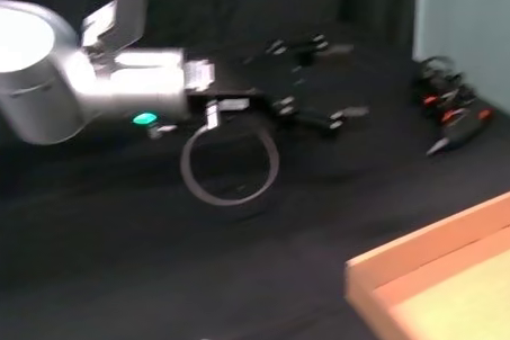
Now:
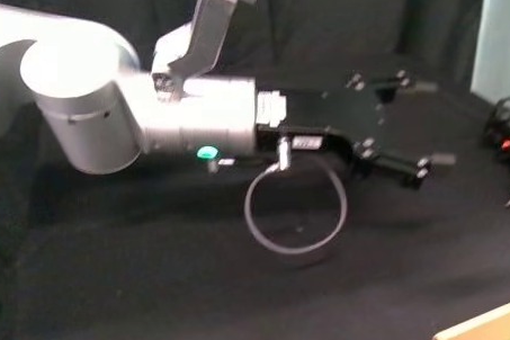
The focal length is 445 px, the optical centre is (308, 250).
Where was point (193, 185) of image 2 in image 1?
[143, 155]
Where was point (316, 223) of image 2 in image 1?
[256, 181]
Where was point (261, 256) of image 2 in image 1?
[206, 212]
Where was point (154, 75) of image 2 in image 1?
[87, 49]
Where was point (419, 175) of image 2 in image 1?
[332, 126]
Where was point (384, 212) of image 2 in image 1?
[318, 168]
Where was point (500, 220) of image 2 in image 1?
[421, 168]
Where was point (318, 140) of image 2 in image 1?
[243, 101]
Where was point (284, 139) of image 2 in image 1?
[212, 102]
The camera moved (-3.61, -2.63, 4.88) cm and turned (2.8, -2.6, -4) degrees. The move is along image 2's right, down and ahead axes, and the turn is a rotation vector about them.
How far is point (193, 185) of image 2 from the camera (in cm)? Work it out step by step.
In image 1: (143, 155)
Lens distortion: small
Without the rotation = (143, 155) rotated by (-2.8, 2.6, 4) degrees = (173, 169)
Shift in x = 173 - 193 = -20 px
Pixels from centre = 173 - 308 = -135 px
Depth = (focal length · move right - pixels from centre · move ahead) / shift = (445 · (-3.61) - (-135) · 4.88) / (-20) = (-1606.45 - (-658.8)) / (-20) = -947.65 / (-20) = 47.4 cm
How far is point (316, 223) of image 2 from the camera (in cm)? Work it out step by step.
In image 1: (256, 181)
Lens distortion: small
Without the rotation = (256, 181) rotated by (-2.8, 2.6, 4) degrees = (281, 201)
Shift in x = 281 - 316 = -35 px
Pixels from centre = 281 - 308 = -27 px
Depth = (focal length · move right - pixels from centre · move ahead) / shift = (445 · (-3.61) - (-27) · 4.88) / (-35) = (-1606.45 - (-131.76)) / (-35) = -1474.69 / (-35) = 42.1 cm
